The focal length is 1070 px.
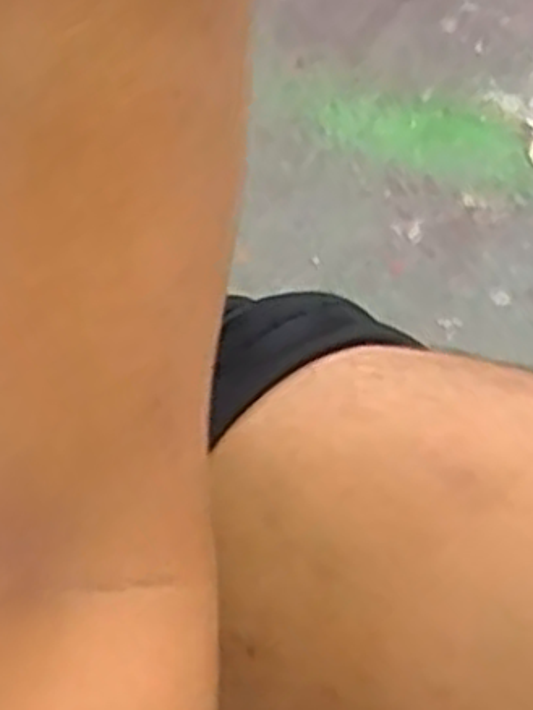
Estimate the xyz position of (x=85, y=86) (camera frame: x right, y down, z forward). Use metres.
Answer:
(-0.033, -0.049, 0.191)

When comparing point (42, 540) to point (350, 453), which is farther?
point (350, 453)

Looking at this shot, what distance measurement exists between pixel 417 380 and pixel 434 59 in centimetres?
44.9

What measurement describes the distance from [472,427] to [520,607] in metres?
0.055

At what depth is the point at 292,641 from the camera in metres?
0.314

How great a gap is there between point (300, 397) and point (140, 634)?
118 millimetres

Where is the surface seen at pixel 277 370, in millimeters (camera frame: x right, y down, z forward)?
(4, 5, 365)

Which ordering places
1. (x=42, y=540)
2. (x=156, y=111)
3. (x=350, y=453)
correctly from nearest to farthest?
1. (x=156, y=111)
2. (x=42, y=540)
3. (x=350, y=453)

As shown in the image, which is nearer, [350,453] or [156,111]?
[156,111]

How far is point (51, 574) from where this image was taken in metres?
0.238

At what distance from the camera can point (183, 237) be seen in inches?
8.77

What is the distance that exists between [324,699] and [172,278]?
0.474 ft

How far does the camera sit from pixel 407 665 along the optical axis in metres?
0.297

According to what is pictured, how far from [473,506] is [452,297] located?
0.341 meters

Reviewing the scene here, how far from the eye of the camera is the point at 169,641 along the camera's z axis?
0.248 meters

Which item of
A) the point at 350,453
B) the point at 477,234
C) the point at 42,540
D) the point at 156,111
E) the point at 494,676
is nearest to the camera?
the point at 156,111

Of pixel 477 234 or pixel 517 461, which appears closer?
pixel 517 461

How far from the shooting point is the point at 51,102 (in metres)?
0.189

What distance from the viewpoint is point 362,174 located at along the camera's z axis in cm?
67.3

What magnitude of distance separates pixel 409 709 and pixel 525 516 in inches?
2.38

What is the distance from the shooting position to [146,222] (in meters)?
0.212

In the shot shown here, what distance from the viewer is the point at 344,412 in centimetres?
33.4

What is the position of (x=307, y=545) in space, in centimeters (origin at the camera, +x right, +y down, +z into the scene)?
(1.2, 5.4, 31.5)
